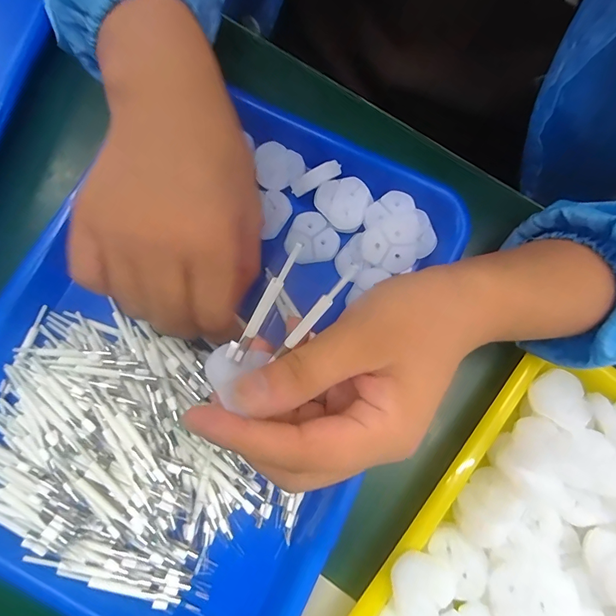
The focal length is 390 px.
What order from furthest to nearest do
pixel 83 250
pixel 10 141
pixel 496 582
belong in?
pixel 10 141 → pixel 496 582 → pixel 83 250

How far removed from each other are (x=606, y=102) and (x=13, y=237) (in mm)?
414

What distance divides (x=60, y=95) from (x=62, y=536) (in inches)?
12.32

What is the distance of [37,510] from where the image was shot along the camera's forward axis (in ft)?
0.745

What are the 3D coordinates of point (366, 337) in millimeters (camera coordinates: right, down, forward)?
(25, 13, 171)

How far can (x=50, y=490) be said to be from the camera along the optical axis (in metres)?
0.223

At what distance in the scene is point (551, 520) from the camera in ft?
0.752

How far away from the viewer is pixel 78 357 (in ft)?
0.808

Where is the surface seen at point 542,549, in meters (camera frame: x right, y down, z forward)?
(0.134, 0.138, 0.225)

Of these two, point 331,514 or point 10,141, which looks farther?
point 10,141

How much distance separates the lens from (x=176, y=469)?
0.224 meters

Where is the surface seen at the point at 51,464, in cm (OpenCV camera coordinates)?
(-14.4, 8.8, 22.2)

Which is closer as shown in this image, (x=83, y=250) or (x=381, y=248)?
(x=83, y=250)

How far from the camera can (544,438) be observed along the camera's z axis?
23.0cm

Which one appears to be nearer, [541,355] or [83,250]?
[83,250]

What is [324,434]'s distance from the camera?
0.517ft

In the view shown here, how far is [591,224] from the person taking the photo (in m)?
0.212

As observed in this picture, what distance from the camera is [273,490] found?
25.1 centimetres

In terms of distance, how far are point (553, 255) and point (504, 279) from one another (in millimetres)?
44

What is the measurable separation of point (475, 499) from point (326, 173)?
0.228 m

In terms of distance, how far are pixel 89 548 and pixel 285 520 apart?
11.3cm

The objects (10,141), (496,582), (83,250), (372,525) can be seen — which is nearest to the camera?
(83,250)

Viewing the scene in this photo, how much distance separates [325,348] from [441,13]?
27.5 cm
